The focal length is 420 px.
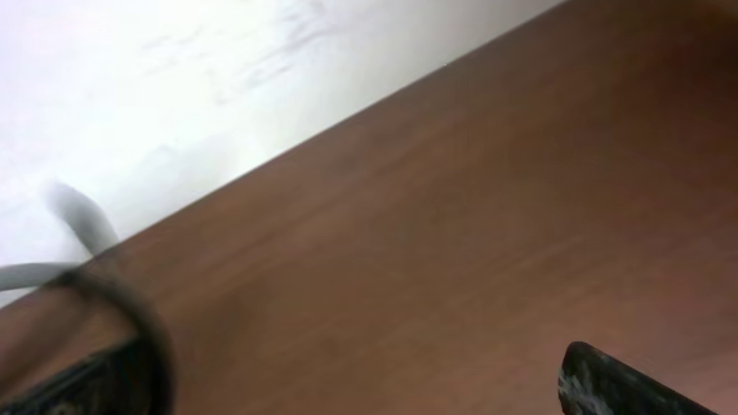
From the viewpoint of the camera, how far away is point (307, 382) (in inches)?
15.93

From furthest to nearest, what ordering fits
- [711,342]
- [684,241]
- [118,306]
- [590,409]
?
[118,306], [684,241], [711,342], [590,409]

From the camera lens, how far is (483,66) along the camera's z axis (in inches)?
21.52

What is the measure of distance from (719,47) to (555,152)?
22.4 cm

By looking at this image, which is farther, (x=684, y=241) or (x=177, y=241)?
(x=177, y=241)

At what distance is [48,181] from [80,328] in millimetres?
189

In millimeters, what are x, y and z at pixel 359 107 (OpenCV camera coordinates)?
(-13, -132, 556)

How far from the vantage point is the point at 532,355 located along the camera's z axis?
0.368 metres

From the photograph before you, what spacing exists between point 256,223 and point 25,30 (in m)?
0.282

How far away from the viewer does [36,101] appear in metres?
0.379

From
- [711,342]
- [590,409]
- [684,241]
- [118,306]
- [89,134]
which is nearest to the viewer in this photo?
[590,409]

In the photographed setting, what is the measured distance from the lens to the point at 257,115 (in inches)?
19.56

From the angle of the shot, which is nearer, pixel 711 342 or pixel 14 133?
pixel 711 342

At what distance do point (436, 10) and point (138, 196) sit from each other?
0.425 m

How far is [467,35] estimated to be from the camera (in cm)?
53.9

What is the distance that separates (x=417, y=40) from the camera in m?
0.512

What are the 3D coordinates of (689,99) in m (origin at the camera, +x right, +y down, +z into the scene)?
(0.342, -0.115, 0.452)

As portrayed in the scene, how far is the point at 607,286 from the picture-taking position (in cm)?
38.1

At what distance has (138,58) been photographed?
38.9 cm

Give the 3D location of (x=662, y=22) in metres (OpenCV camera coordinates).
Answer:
(0.354, -0.223, 0.510)

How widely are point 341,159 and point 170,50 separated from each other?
0.732 feet

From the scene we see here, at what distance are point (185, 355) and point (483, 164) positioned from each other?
393 mm

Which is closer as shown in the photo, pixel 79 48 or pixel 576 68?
pixel 79 48
